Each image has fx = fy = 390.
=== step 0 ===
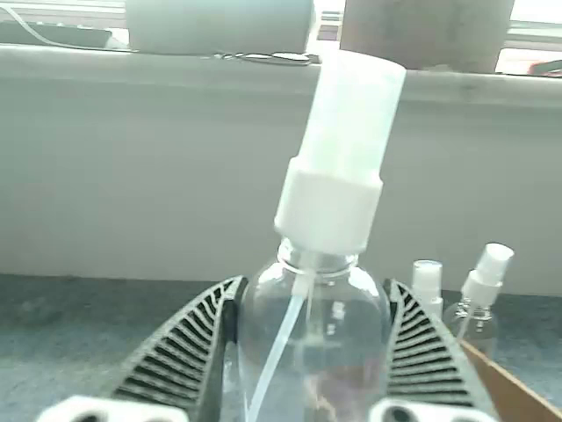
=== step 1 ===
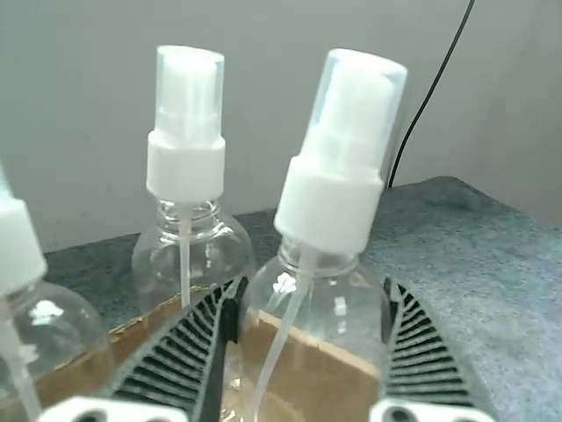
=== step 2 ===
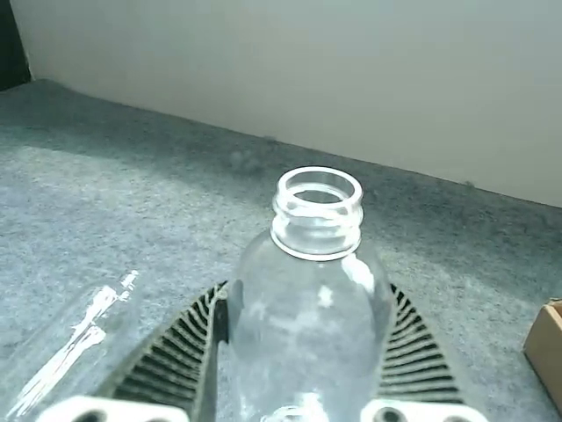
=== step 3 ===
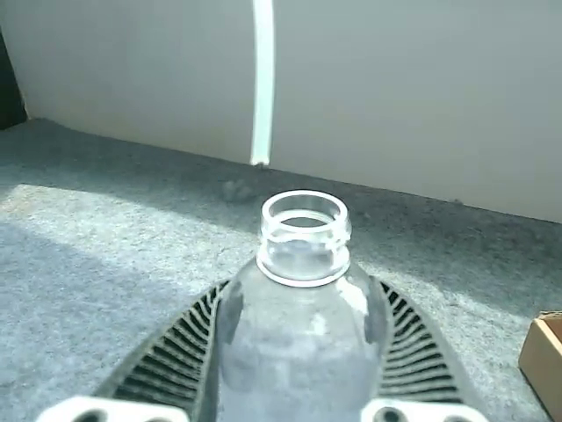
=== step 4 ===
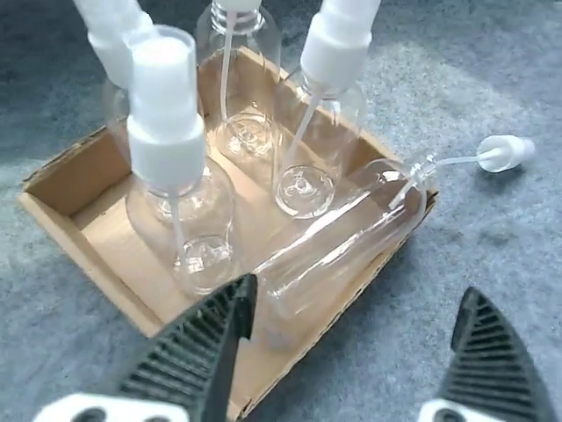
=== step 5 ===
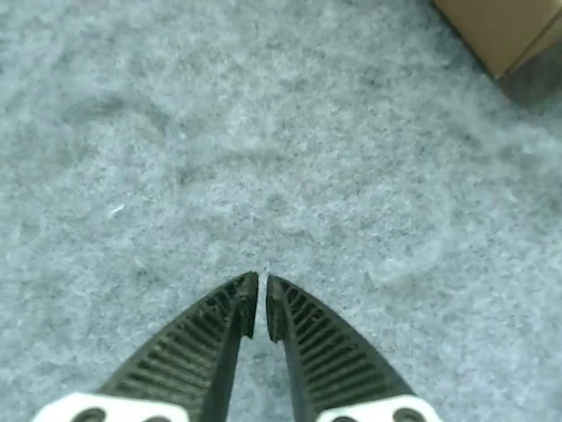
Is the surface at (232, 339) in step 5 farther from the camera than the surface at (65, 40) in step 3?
no

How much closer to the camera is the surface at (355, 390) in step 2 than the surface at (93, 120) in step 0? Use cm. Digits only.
35.5

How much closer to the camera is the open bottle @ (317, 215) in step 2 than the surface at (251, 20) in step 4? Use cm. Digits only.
8.3

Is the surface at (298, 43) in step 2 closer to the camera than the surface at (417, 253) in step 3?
no

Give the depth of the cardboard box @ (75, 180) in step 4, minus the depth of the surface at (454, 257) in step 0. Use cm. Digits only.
-28.9

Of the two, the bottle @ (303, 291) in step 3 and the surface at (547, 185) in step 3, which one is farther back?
surface at (547, 185) in step 3

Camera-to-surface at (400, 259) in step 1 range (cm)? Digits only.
29.3

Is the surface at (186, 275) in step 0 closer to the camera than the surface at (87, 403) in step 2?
no

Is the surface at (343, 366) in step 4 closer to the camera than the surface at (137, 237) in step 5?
no

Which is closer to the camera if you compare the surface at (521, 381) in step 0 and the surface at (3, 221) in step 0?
surface at (521, 381) in step 0

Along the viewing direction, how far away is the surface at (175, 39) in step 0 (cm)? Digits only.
40.4

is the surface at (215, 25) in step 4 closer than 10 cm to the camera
no

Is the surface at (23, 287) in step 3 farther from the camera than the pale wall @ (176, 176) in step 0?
no

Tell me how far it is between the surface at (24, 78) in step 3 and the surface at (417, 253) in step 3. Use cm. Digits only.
67.5

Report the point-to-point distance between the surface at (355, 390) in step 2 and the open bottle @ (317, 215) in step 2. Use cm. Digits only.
4.6

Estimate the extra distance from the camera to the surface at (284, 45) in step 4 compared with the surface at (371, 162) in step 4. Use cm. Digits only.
7.8

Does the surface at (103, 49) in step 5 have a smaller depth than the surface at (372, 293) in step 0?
no

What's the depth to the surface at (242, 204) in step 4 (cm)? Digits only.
24.5

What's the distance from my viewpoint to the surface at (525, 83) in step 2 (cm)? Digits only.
37.5

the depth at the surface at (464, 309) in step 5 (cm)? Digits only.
13.2

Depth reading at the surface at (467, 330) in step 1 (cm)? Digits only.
22.6

